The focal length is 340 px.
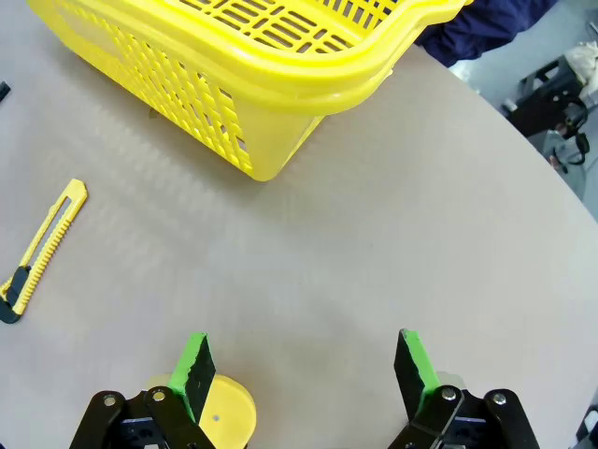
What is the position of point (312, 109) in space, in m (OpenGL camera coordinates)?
(0.003, 0.031, -0.083)

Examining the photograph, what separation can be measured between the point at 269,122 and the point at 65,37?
0.250 meters

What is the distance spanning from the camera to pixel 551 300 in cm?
28.6

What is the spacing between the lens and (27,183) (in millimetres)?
238

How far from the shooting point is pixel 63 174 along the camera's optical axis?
245 mm

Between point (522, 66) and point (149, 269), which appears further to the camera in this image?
point (522, 66)

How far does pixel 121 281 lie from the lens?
237mm

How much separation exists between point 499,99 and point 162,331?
1.933 m

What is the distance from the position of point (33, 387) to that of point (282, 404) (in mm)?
220

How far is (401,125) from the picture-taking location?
294mm

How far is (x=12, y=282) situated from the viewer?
8.25 inches

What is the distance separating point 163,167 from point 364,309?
0.647ft

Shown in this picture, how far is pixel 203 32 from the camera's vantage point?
0.071 metres

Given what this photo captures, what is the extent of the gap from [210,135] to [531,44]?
2.619m

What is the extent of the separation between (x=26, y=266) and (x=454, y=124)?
41.7 centimetres

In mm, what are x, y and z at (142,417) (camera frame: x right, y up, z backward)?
(-45, -53, -81)

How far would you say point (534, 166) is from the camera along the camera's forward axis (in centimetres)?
31.1

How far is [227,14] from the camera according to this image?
29.4 centimetres

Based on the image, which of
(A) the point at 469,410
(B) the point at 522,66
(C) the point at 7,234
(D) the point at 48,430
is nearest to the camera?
(A) the point at 469,410

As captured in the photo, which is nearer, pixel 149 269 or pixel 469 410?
pixel 469 410

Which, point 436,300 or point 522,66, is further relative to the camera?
point 522,66

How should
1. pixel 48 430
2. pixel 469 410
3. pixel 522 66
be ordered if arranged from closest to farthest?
pixel 469 410
pixel 48 430
pixel 522 66

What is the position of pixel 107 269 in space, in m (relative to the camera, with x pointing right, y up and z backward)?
(-0.151, -0.029, -0.237)
